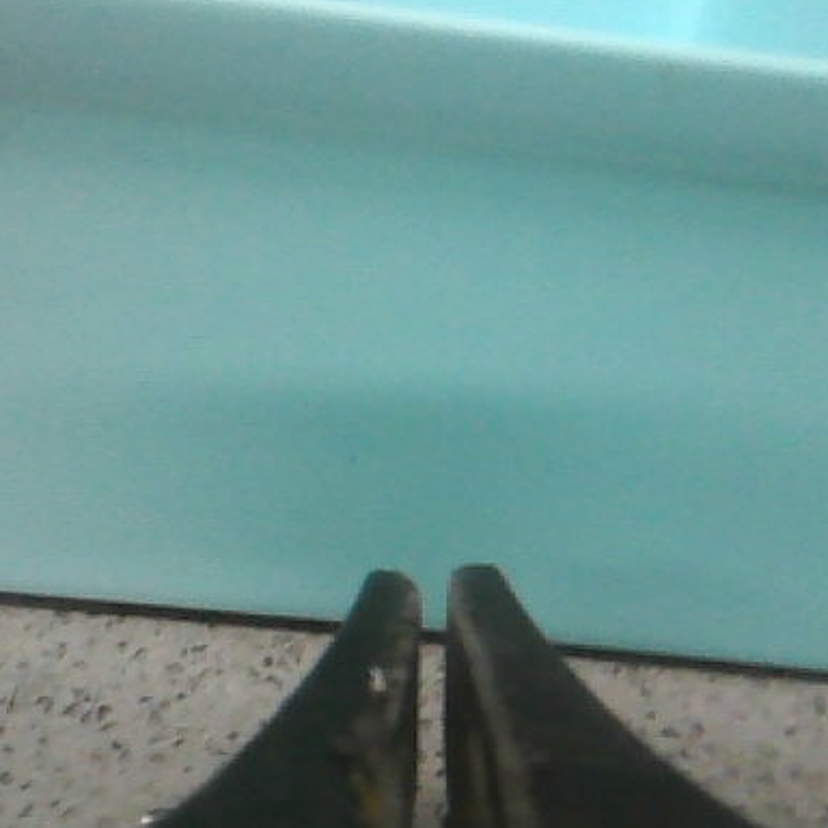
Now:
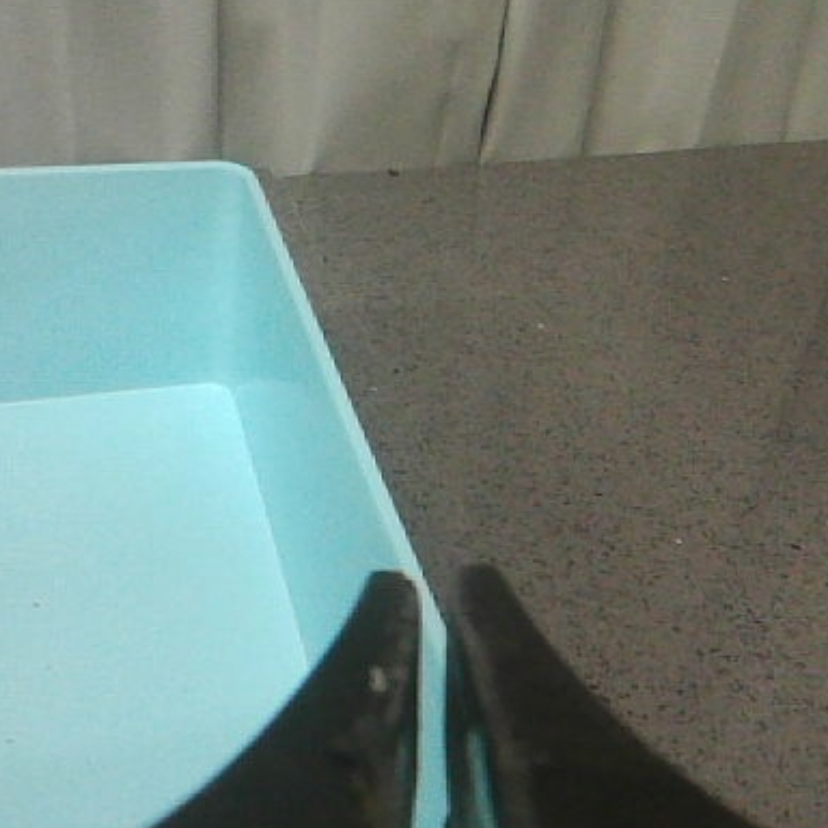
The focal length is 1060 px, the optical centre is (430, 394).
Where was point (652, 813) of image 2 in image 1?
on the gripper
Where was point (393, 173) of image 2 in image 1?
out of view
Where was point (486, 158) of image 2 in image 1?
out of view
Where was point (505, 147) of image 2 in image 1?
out of view
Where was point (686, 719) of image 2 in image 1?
out of view
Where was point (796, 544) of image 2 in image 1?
out of view
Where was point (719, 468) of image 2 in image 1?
out of view
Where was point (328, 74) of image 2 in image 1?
out of view
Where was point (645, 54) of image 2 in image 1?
out of view
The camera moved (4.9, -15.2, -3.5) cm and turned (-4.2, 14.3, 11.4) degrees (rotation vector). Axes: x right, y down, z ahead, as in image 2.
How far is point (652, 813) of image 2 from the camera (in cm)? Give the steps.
In image 1: it moves with the camera, so can't triangulate
Depth by eye ≈ 6.9 cm
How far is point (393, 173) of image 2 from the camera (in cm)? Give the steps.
In image 1: out of view, so can't triangulate
Depth by eye ≈ 66.2 cm
